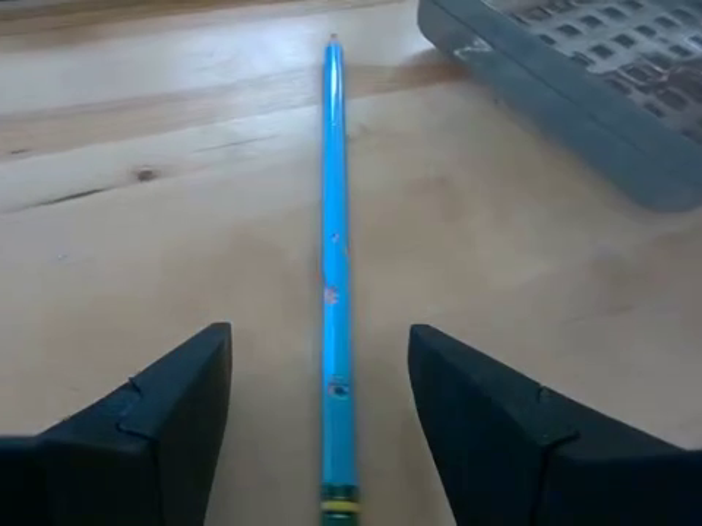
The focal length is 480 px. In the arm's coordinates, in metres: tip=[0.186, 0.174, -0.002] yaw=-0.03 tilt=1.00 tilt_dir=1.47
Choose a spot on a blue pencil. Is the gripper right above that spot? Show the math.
Blue pencil: pixel (341, 481)
Spot straight below the gripper: (324, 358)
Error right in the image ≈ 0.003 m
Error up in the image ≈ -0.027 m
Image right, in the arm's axes = (cos(yaw), sin(yaw)) = (cos(-0.03), sin(-0.03)) = (1.000, -0.030)
Image up, in the arm's axes = (-sin(yaw), cos(yaw)) = (0.030, 1.000)
Move = error right * image right + error up * image up = 0.003 * (1.000, -0.030) + (-0.027) * (0.030, 1.000) = (0.002, -0.027) m
Target = tip + move = (0.186, 0.174) + (0.002, -0.027) = (0.188, 0.147) m
Length of the move = sqrt(0.002^2 + (-0.027)^2) = 0.027 m
Lined up (within 0.02 m)? 0.027 >= 0.02, so no
